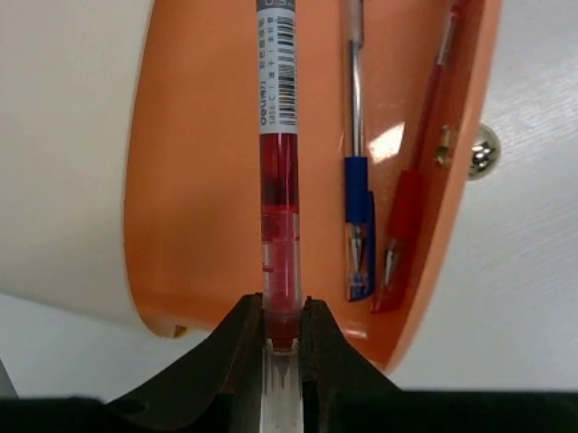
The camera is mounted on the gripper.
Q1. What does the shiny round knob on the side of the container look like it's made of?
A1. It looks like it's made of polished metal.

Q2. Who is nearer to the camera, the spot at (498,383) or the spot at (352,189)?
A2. Pretty sure it's the spot at (352,189).

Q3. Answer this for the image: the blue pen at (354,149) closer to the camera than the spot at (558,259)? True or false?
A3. True.

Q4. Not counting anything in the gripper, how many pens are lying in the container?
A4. Two pens.

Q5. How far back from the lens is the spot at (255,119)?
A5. It's roughly 235 mm from the lens.

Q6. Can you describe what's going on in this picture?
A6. A dark gripper is holding a red pen with a white barcode label above an open container with an orange inside. More pens, blue and red, are lying in the container, which sits on a pale surface.

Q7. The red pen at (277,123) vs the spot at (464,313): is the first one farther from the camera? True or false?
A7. False.

